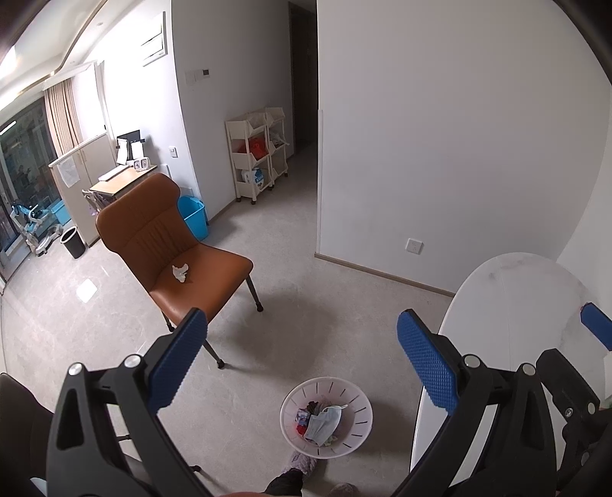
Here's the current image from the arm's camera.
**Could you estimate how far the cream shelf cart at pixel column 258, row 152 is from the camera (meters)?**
2.11 m

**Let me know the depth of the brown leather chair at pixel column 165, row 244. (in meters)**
1.07 m

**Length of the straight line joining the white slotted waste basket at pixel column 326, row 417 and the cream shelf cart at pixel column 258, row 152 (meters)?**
2.16 m

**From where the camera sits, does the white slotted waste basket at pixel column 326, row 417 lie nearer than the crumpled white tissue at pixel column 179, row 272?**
yes

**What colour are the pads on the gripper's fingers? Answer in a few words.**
Blue

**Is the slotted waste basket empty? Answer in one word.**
No

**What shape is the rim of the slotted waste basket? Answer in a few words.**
Round

